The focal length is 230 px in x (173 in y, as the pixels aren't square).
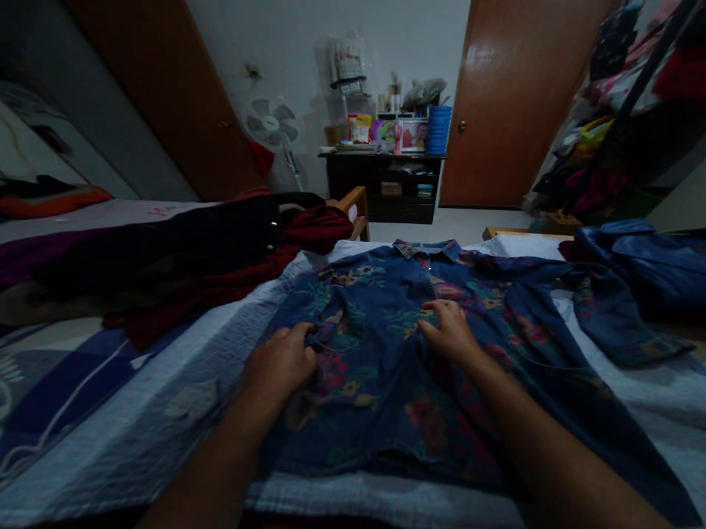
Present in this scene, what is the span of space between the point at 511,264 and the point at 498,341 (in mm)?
237

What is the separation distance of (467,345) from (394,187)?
1.809 m

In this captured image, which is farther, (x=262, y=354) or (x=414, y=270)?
(x=414, y=270)

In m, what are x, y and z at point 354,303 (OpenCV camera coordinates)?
(0.008, 0.112, 0.501)

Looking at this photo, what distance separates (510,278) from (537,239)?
295 mm

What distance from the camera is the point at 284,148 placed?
75.89 inches

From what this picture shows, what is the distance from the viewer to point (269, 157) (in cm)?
238.0

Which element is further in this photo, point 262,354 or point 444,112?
point 444,112

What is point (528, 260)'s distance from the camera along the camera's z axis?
462 mm

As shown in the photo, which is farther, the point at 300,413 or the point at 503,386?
the point at 300,413

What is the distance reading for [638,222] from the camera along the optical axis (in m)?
0.399

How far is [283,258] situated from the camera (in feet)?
1.655

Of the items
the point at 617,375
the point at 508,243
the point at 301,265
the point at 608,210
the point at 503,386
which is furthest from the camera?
the point at 608,210

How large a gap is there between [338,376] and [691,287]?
0.611 meters

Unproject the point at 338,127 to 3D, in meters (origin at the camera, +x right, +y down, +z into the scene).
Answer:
(-0.092, -1.293, 1.645)

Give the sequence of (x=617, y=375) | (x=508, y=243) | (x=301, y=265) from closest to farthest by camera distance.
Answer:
(x=617, y=375) → (x=301, y=265) → (x=508, y=243)

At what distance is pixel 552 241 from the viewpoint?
23.44 inches

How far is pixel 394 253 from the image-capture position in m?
0.679

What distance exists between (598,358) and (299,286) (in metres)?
0.566

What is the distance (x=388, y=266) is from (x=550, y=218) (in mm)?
959

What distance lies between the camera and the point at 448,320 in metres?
0.326

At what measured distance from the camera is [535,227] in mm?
971

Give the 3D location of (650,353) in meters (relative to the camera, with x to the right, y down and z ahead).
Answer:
(0.436, 0.177, 0.261)
